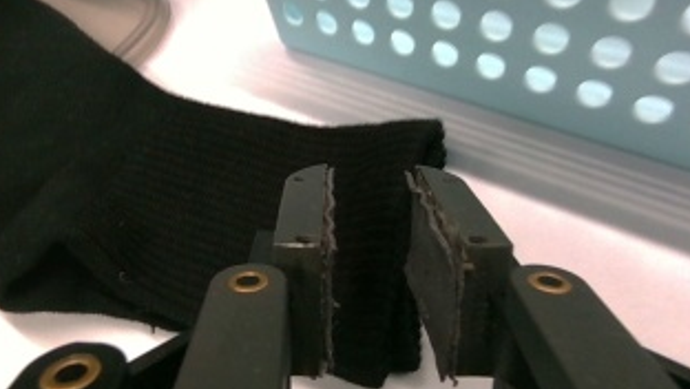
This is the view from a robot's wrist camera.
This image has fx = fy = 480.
Of the point at <638, 162> and the point at <573, 25>, the one sitting further away is the point at <638, 162>.
Of the basket wall at pixel <551, 23> and the point at <217, 303>, the lower depth value goes to the point at <217, 303>.
The estimated distance from the basket wall at pixel <551, 23> to the point at <29, 171> is 0.176m.
The real-world distance between the point at <118, 308> and the point at <573, 25> is approximately 0.137m.
